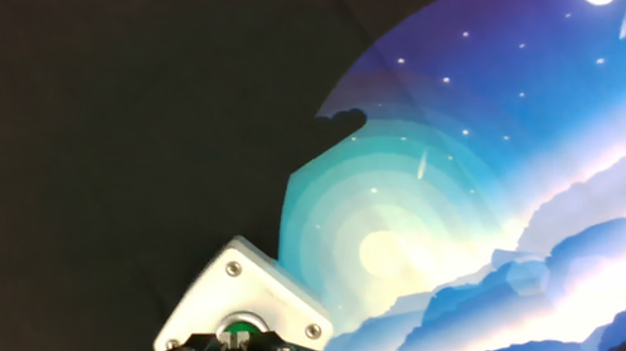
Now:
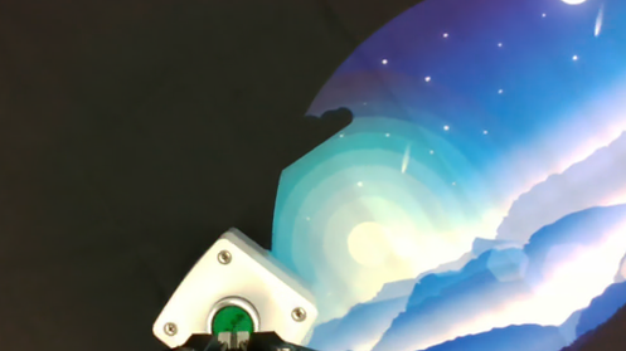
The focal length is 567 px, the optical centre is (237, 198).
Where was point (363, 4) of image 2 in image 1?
[379, 0]
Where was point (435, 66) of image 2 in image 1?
[454, 66]
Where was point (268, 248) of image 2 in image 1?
[275, 257]
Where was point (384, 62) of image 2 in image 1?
[400, 61]
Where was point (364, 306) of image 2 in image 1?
[377, 320]
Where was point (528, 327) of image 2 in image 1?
[548, 344]
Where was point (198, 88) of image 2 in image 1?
[202, 86]
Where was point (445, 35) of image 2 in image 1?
[464, 34]
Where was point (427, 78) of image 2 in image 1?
[446, 79]
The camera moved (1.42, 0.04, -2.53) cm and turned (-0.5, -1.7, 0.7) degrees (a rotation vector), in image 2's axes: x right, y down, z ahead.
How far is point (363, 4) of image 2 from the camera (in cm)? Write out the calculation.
Same point in image 1: (379, 0)
Lens distortion: small
Corrected for the turn = (379, 0) rotated by (0.5, 1.7, -0.7) degrees = (395, -9)
Shift in x = 395 − 363 = 32 px
Pixels from centre = 395 − 237 = 158 px
Depth = (focal length × move right − pixels from centre × move ahead) ÷ shift = (567 × 1.42 − 158 × (-2.53)) ÷ 32 = (805.14 − (-399.74)) ÷ 32 = 1204.88 ÷ 32 = 37.7 cm
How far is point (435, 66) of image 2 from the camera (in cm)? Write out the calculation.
Same point in image 1: (454, 66)
Lens distortion: small
Corrected for the turn = (454, 66) rotated by (0.5, 1.7, -0.7) degrees = (472, 56)
Shift in x = 472 − 435 = 37 px
Pixels from centre = 472 − 237 = 235 px
Depth = (focal length × move right − pixels from centre × move ahead) ÷ shift = (567 × 1.42 − 235 × (-2.53)) ÷ 37 = (805.14 − (-594.55)) ÷ 37 = 1399.69 ÷ 37 = 37.8 cm
